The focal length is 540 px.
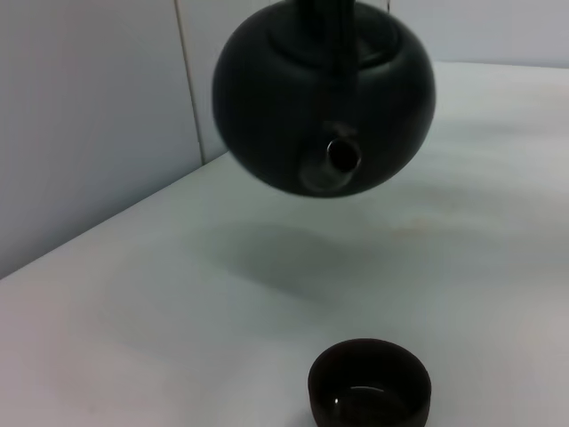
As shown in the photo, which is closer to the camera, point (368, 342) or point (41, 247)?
point (368, 342)

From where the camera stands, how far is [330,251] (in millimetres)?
370

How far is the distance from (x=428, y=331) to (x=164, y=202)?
10.16 inches

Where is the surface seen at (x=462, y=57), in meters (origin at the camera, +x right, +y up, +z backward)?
(0.252, 0.218, -0.749)

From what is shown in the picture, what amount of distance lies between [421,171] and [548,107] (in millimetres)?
198

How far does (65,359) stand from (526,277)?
0.27 meters

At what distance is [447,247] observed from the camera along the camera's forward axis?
0.36 metres

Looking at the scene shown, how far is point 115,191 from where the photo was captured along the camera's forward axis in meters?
0.46

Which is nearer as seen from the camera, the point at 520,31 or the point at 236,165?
the point at 236,165

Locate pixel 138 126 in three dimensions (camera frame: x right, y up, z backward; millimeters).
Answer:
(-119, 76, -461)

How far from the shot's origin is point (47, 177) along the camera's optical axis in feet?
1.34

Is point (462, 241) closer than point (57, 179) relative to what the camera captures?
Yes

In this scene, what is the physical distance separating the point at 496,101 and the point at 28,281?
49.2 centimetres

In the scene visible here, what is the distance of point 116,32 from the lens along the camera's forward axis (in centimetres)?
42.3

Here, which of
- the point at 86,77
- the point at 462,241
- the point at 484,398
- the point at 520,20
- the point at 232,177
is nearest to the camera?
the point at 484,398

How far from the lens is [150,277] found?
14.42 inches

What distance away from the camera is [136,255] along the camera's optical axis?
392 millimetres

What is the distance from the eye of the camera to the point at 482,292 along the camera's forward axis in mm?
316

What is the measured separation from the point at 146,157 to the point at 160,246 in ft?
0.36

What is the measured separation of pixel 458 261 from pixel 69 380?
0.24 meters

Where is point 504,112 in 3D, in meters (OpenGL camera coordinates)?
(0.233, 0.107, -0.563)

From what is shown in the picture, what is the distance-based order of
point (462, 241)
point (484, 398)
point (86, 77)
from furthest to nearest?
point (86, 77) → point (462, 241) → point (484, 398)

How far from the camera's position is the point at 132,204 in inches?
18.73
